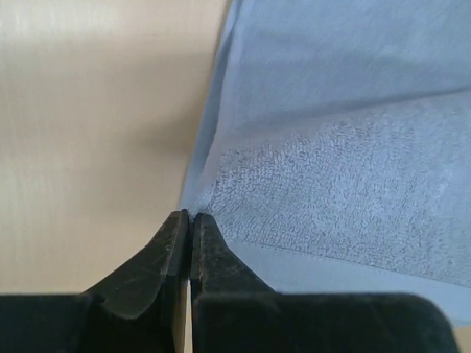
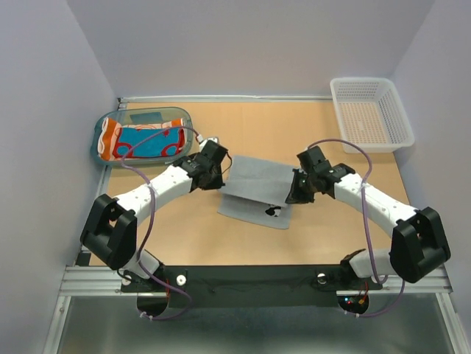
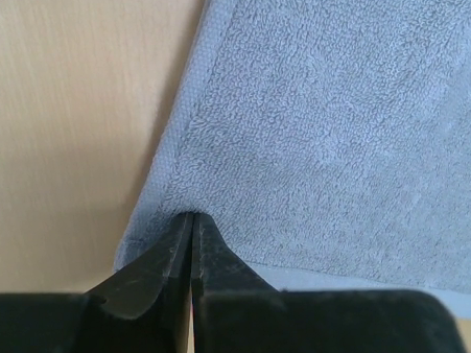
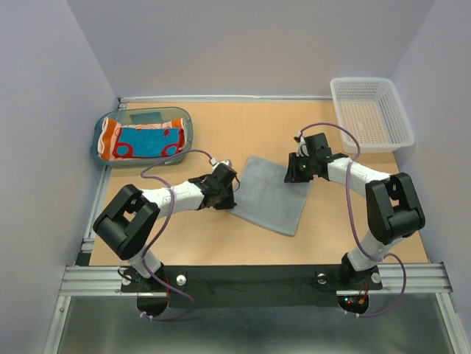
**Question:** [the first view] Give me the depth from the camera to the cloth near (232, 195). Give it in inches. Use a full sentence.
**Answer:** Relative to the camera, the cloth near (232, 195) sits at a depth of 7.4 inches.

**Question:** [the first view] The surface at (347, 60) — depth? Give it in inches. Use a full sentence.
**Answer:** By my estimate, the surface at (347, 60) is 7.9 inches from the camera.

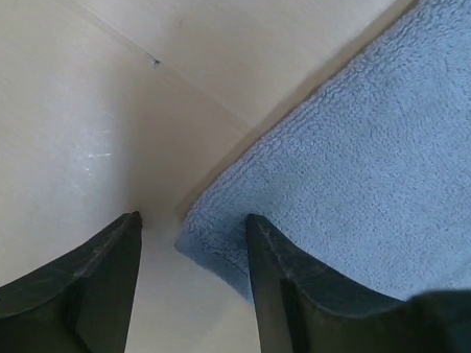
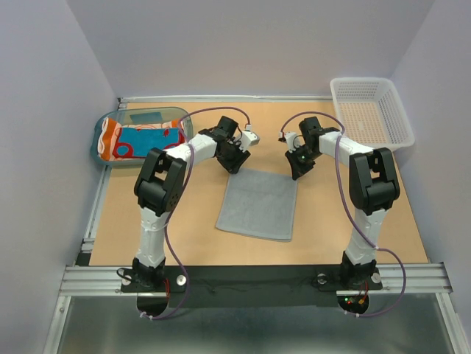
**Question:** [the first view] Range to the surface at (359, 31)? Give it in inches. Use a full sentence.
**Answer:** By my estimate, the surface at (359, 31) is 7.8 inches from the camera.

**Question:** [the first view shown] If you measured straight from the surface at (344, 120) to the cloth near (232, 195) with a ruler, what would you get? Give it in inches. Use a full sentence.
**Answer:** The Euclidean distance from the surface at (344, 120) to the cloth near (232, 195) measures 2.6 inches.

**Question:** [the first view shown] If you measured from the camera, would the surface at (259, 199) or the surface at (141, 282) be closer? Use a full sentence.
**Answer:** Between the surface at (259, 199) and the surface at (141, 282), the one closer to the camera is the surface at (141, 282).

